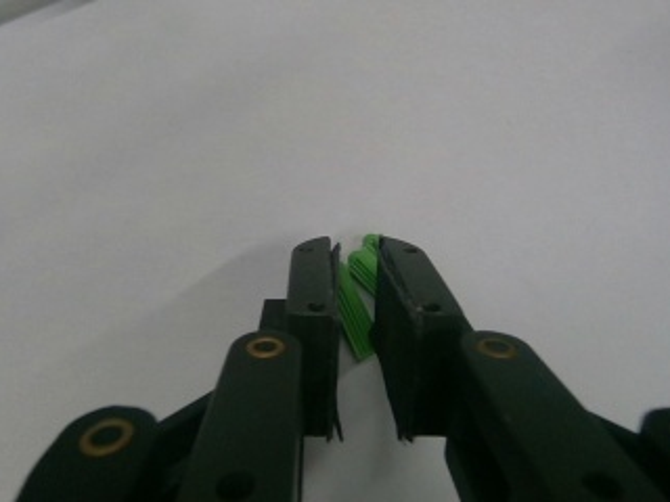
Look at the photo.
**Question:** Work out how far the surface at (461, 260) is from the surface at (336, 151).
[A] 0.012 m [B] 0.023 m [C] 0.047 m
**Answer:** [C]

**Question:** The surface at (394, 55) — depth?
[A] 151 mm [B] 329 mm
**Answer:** [A]

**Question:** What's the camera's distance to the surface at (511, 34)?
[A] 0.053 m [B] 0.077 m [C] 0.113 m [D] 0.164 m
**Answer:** [D]

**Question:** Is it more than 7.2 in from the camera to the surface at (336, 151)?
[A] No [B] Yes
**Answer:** [A]

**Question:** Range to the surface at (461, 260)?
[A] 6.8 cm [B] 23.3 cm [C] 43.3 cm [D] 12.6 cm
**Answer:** [D]

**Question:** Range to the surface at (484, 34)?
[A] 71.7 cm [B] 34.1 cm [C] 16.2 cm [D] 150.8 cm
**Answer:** [C]

